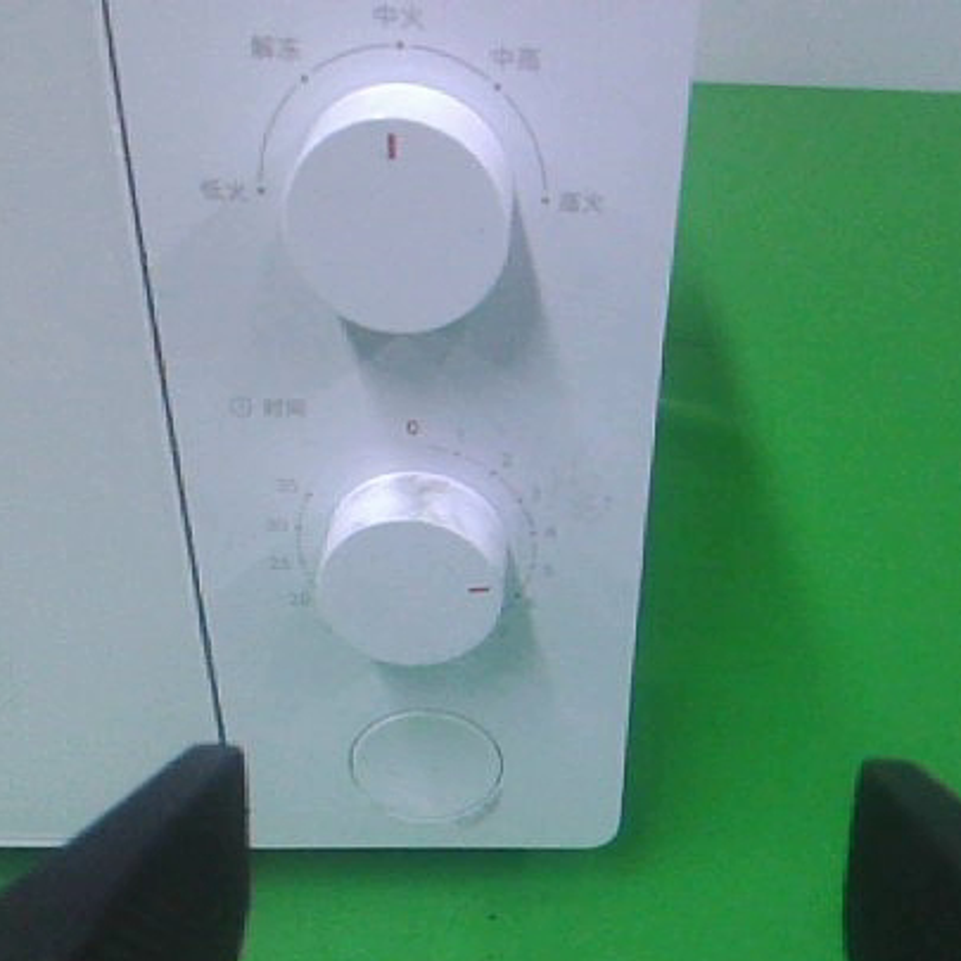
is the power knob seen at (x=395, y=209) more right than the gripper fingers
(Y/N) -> N
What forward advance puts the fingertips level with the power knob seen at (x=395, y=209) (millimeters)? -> 93 mm
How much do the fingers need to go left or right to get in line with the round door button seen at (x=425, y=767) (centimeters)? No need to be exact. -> 3 cm to the left
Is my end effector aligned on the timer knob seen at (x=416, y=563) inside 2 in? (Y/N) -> Y
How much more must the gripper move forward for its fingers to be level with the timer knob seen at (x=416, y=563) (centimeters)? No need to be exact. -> 11 cm
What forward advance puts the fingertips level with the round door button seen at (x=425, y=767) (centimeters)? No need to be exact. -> 14 cm
